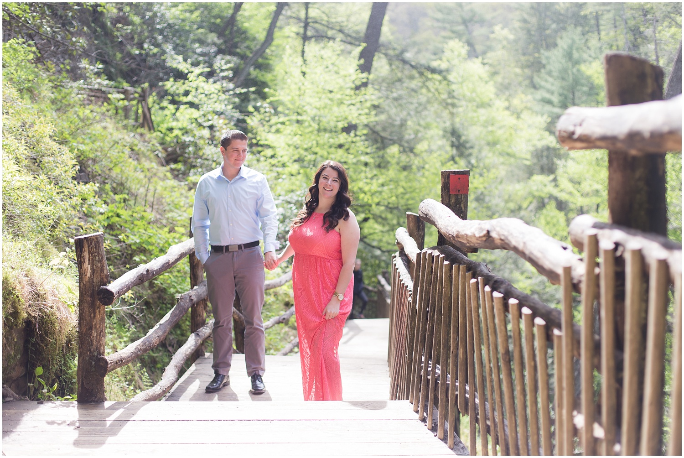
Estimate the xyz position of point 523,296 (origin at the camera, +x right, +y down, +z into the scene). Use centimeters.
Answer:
(64, 24, 195)

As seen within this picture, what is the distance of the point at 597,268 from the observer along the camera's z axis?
156cm

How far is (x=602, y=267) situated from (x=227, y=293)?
3.05m

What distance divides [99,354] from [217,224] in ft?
3.92

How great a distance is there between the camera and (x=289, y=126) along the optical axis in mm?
12766

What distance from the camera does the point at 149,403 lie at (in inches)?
122

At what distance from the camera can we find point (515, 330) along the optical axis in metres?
1.82

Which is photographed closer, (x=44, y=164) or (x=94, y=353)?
(x=94, y=353)

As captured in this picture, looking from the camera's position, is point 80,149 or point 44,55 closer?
point 80,149

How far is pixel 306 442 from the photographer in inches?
102

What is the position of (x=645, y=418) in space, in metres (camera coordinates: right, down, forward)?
(0.69, 0.43, 1.25)

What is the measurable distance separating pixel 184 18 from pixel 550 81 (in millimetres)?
16824

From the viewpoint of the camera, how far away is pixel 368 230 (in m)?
15.6

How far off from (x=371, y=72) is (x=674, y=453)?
62.7 ft

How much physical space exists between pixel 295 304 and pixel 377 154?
12.9 m

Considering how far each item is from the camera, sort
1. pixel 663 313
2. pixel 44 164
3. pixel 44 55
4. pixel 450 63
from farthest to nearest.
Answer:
pixel 450 63 → pixel 44 55 → pixel 44 164 → pixel 663 313

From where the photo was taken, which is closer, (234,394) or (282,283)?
(234,394)

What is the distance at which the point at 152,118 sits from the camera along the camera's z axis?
42.3 feet

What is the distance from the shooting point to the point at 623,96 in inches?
58.7

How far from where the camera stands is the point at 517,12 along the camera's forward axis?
29.6 m

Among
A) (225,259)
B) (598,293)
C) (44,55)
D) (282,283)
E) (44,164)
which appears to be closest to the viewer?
(598,293)

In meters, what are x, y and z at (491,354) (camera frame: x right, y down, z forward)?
(0.57, 0.47, 2.09)

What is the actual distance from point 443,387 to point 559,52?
2470cm
